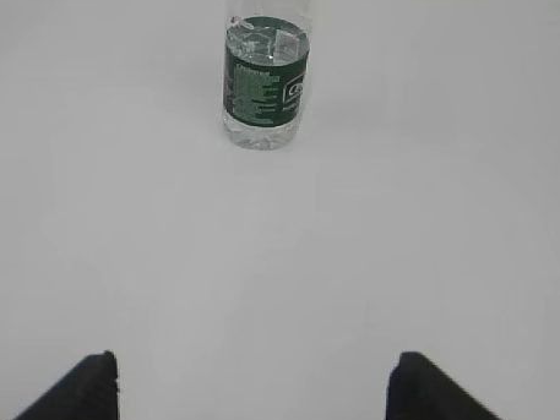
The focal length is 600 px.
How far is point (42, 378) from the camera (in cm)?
35.0
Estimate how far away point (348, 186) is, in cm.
46.1
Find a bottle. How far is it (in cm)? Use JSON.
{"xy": [268, 25], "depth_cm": 40.6}
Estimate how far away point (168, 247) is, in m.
0.413
